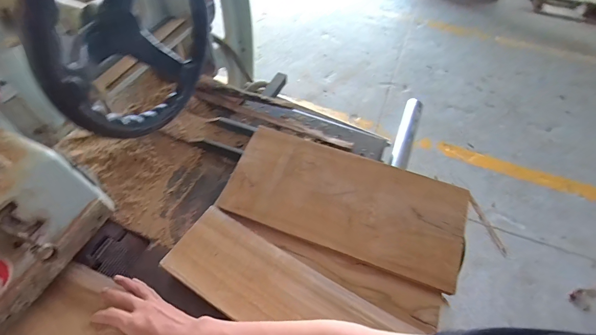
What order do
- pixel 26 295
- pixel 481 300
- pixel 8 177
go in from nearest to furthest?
pixel 8 177, pixel 26 295, pixel 481 300

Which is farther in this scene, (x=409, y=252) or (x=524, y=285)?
(x=524, y=285)

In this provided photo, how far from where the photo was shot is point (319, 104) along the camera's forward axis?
216.7cm

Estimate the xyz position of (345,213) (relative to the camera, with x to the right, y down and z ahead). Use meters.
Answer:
(0.093, 0.091, 0.602)

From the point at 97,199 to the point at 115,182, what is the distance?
0.141 m

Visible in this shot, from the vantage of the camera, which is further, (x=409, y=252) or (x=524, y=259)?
(x=524, y=259)

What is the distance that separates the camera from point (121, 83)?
62.2 centimetres

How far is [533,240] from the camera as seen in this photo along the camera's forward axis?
5.474 ft

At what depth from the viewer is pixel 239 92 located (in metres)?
0.844

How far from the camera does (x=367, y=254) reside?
57.4cm

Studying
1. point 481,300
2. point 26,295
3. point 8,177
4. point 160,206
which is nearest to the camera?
point 8,177

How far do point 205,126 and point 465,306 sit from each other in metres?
1.430

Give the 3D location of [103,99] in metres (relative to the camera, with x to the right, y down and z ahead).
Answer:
(-0.386, -0.134, 0.604)

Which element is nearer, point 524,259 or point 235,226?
point 235,226

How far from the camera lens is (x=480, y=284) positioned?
1.496 metres

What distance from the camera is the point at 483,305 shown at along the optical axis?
1.429m

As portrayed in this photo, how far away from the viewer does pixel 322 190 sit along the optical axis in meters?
0.639

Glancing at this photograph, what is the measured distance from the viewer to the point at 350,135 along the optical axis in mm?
811

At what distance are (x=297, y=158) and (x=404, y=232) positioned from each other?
10.51 inches

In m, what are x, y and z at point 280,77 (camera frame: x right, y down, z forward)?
(-0.053, -0.281, 0.947)

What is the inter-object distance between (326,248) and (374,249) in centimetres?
9.2

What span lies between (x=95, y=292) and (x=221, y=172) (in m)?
0.334

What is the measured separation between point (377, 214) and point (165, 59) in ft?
1.503
